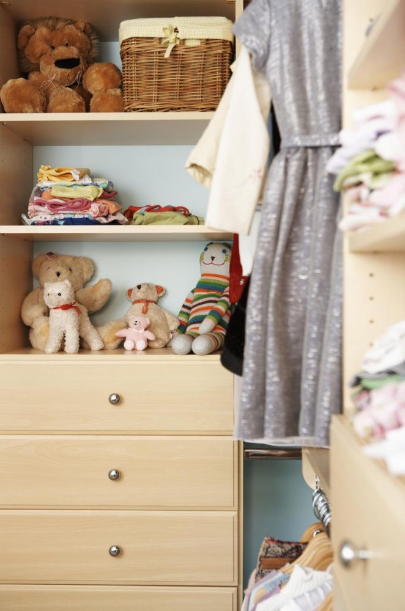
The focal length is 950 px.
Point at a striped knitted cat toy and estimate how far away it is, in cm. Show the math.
Location: (207, 304)
Endpoints: (193, 352), (222, 243)
Span in the image = √((222 - 193)² + (352 - 243)²) = 113 px
Actual span ≈ 33.1 cm
Depth = focal length · actual span / span in the image = 950 · 33.1 / 113 = 278.3 cm
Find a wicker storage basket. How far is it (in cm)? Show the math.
Location: (175, 62)
Endpoints: (123, 74), (232, 50)
Span in the image = √((232 - 123)² + (74 - 50)²) = 112 px
Actual span ≈ 30.0 cm
Depth = focal length · actual span / span in the image = 950 · 30.0 / 112 = 254.5 cm
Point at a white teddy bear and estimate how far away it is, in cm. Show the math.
Location: (68, 320)
Endpoints: (51, 282), (78, 351)
Span in the image = √((78 - 51)² + (351 - 282)²) = 74 px
Actual span ≈ 20.8 cm
Depth = focal length · actual span / span in the image = 950 · 20.8 / 74 = 267.0 cm
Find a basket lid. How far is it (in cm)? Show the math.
Location: (178, 24)
Endpoints: (120, 28), (231, 28)
Span in the image = 231 - 120 = 111 px
Actual span ≈ 29.6 cm
Depth = focal length · actual span / span in the image = 950 · 29.6 / 111 = 253.3 cm
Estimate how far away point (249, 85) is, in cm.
199.5
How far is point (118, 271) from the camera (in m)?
2.922
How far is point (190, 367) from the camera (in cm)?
252.7
